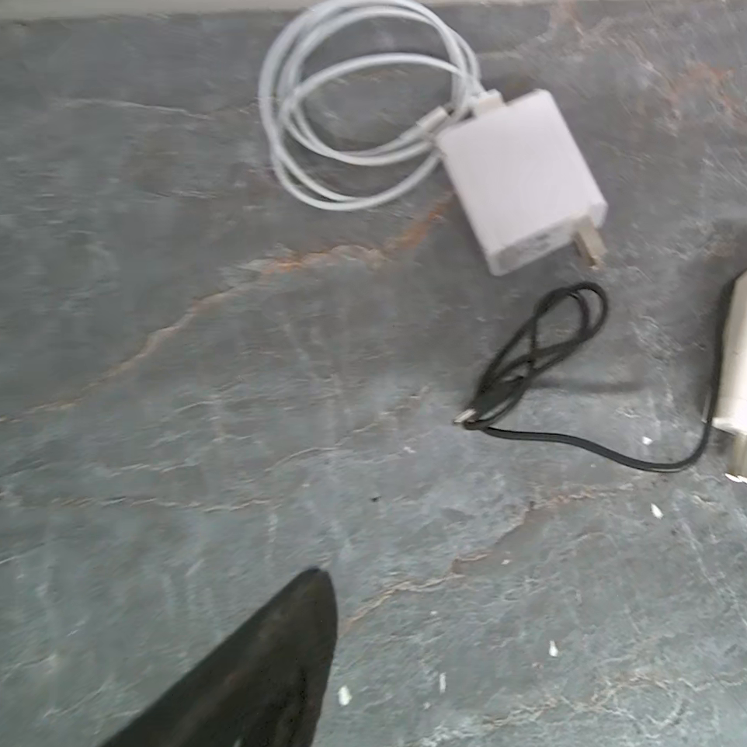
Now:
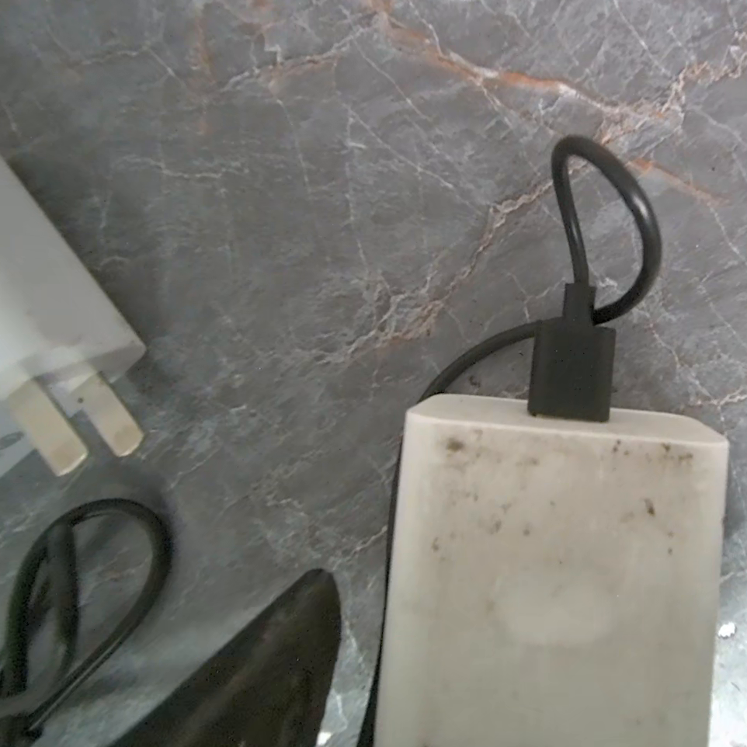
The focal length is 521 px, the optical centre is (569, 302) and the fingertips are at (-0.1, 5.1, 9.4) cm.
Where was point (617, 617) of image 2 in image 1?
out of view
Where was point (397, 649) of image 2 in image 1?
out of view
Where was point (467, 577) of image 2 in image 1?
out of view
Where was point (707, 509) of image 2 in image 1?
out of view
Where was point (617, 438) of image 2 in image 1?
out of view
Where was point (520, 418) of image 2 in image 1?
out of view
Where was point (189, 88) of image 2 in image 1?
[634, 119]
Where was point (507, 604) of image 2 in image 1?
out of view
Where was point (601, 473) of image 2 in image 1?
out of view
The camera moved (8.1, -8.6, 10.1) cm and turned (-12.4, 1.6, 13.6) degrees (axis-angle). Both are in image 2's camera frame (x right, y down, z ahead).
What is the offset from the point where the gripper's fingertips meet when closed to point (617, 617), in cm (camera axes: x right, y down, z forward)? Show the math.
Same point in image 1: out of view, so can't triangulate
Estimated depth ≈ 8.2 cm
Right of the camera ≈ 0.8 cm
Down from the camera ≈ 4.6 cm
Offset = (right, down, depth) - fingertips = (0.8, 4.6, 8.2) - (-0.1, 5.1, 9.4) = (0.9, -0.5, -1.2) cm
Would the fingertips close on that exact spot? yes
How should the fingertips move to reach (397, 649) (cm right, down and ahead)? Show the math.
Same point in image 1: out of view, so can't triangulate
Estimated depth ≈ 8.1 cm
Right of the camera ≈ -2.7 cm
Down from the camera ≈ 5.1 cm
Offset = (right, down, depth) - fingertips = (-2.7, 5.1, 8.1) - (-0.1, 5.1, 9.4) = (-2.6, 0.0, -1.3) cm
Would the fingertips close on that exact spot? maybe
